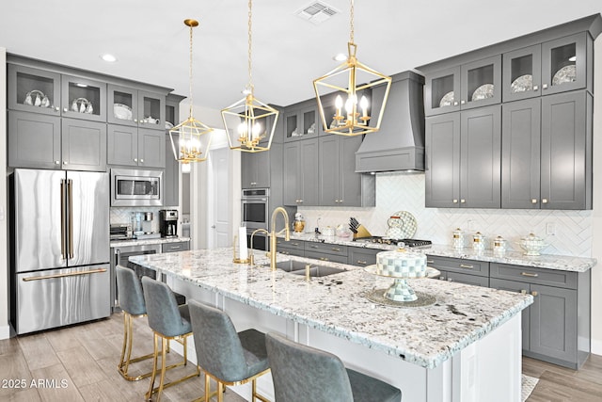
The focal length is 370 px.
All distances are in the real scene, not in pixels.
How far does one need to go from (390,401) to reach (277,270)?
1319mm

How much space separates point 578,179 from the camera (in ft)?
10.2

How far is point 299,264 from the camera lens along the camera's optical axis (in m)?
3.01

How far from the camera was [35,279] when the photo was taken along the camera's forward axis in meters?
3.82

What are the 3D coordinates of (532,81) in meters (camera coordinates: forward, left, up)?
(3.36, -2.11, 1.09)

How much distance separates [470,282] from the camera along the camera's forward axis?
3471 millimetres

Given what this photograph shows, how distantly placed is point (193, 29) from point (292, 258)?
2148 millimetres

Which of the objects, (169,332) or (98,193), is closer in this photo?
(169,332)

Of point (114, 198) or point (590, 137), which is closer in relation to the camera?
point (590, 137)

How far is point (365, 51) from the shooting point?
3666 millimetres

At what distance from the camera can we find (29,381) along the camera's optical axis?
284cm

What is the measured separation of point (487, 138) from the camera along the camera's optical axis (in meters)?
3.64

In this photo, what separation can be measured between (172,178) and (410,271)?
14.4ft

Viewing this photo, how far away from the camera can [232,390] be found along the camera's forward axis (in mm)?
2678

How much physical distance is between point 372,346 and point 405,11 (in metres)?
2.58

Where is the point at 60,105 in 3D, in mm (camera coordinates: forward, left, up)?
(4152, 2702, 1068)

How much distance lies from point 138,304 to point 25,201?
2032 mm

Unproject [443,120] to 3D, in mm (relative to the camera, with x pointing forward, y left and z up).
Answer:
(3963, -1529, 868)

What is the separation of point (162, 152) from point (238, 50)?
80.4 inches

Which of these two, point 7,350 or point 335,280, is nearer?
point 335,280

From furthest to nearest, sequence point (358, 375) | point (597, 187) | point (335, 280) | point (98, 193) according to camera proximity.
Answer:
point (98, 193)
point (597, 187)
point (335, 280)
point (358, 375)

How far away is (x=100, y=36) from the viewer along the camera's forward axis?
3336 mm

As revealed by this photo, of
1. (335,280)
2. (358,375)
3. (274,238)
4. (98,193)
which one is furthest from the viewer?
(98,193)
